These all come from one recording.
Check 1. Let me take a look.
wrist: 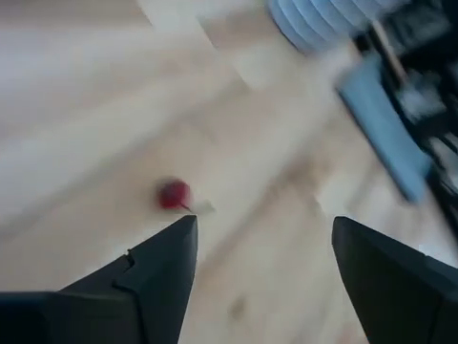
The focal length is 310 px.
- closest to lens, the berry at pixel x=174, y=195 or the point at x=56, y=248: the point at x=56, y=248
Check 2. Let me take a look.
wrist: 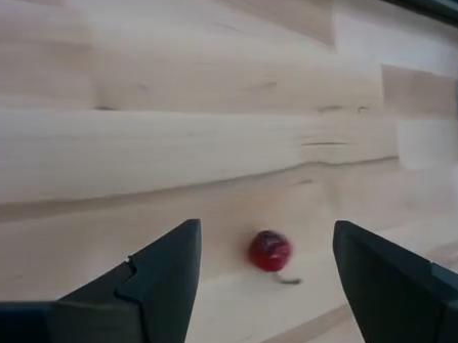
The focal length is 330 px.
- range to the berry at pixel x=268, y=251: 17.8 centimetres
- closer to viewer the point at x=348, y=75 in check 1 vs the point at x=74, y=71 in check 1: the point at x=74, y=71 in check 1
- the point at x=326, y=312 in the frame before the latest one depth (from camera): 30.4 centimetres
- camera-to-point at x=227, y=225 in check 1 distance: 25.6 centimetres
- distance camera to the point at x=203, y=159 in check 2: 17.6 centimetres
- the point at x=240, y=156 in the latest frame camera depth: 18.8 centimetres
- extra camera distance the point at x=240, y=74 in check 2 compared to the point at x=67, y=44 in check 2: 4.6 centimetres
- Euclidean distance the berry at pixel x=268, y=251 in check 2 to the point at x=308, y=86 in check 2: 11.2 centimetres
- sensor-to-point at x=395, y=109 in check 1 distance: 53.8 centimetres
